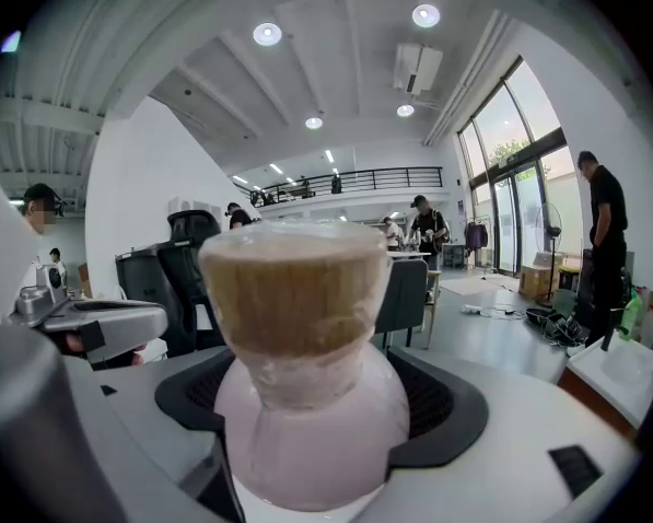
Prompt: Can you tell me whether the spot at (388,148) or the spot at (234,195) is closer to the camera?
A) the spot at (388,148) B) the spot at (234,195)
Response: B)

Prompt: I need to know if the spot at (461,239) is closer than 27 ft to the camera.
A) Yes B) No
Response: A)

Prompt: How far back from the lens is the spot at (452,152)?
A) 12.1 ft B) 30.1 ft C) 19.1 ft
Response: A)

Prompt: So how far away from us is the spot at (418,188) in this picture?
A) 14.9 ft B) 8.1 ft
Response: A)

